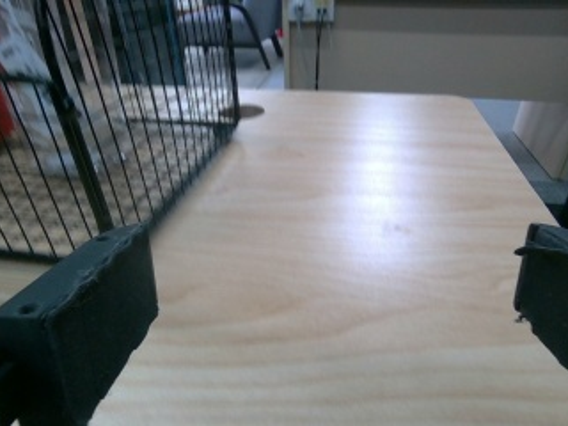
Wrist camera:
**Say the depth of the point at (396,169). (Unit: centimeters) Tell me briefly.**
About 29.5 cm from the camera.

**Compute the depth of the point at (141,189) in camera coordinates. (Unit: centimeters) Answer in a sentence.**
It's 27.9 cm away.

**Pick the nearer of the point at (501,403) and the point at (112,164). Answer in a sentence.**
The point at (501,403) is closer.

